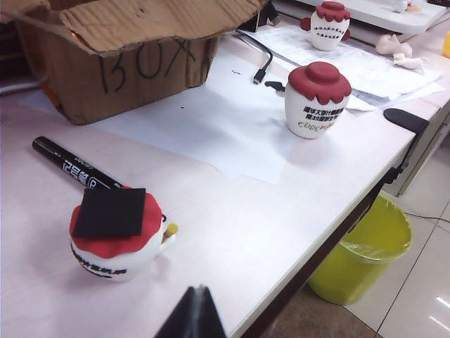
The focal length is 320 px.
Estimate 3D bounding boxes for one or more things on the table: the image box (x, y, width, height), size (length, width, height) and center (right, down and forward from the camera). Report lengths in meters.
1. red and white figurine: [70, 193, 108, 89]; [0.058, 0.033, 0.051]; [-0.058, 0.052, 0.198] m

